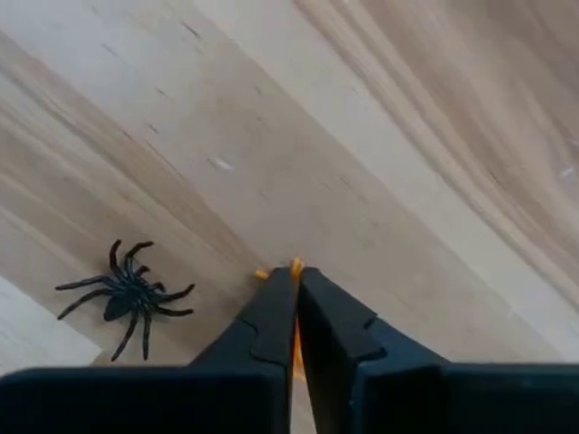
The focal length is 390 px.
Going straight from the black spider trinket at pixel (124, 297) to the tiny orange trinket at pixel (293, 268) covers 2in.
The range from the camera to the tiny orange trinket at pixel (293, 268) is 4in.
Out of the black spider trinket at pixel (124, 297) and pixel (346, 382), the one further from the camera is the black spider trinket at pixel (124, 297).
Measured point to point, pixel (346, 382) and pixel (7, 134) are 4in apart.
Straight-line distance, pixel (503, 54) to pixel (313, 140): 2in.
From the viewpoint of this photo, pixel (313, 140) is 4in away.
In camera coordinates, pixel (123, 273) has a depth of 4in.
Pixel (7, 134) sits 4in from the camera.
